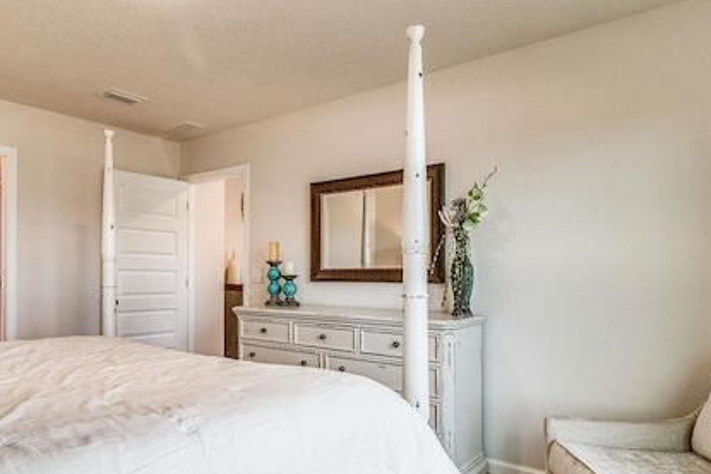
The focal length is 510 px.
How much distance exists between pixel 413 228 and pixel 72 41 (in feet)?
7.37

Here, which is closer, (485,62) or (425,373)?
(425,373)

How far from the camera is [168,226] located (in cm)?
456

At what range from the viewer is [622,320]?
2.75 meters

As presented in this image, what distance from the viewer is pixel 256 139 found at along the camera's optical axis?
4.37 meters

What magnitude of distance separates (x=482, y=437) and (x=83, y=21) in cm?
322

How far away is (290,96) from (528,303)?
7.17ft

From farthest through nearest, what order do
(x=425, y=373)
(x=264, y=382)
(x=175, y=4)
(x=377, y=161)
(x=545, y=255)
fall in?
(x=377, y=161)
(x=545, y=255)
(x=175, y=4)
(x=425, y=373)
(x=264, y=382)

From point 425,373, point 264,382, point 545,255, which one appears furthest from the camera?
point 545,255

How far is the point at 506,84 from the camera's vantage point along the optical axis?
319 cm

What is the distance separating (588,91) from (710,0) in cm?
59

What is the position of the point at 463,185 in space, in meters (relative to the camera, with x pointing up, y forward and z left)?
(0.31, 3.29, -0.65)

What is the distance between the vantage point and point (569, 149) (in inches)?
117

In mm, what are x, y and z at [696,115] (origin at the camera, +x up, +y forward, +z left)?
(561, 2660, -1589)

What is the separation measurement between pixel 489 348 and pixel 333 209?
1.50 meters

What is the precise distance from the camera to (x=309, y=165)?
13.2ft

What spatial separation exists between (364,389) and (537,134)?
202 centimetres

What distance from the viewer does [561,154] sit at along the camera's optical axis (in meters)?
2.99

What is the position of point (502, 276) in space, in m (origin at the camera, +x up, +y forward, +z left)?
(-0.24, 3.11, -0.85)

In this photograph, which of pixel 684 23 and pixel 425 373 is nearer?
pixel 425 373

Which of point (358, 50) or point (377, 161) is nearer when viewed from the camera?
point (358, 50)

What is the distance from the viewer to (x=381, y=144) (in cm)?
367

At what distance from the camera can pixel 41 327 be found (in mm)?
3778
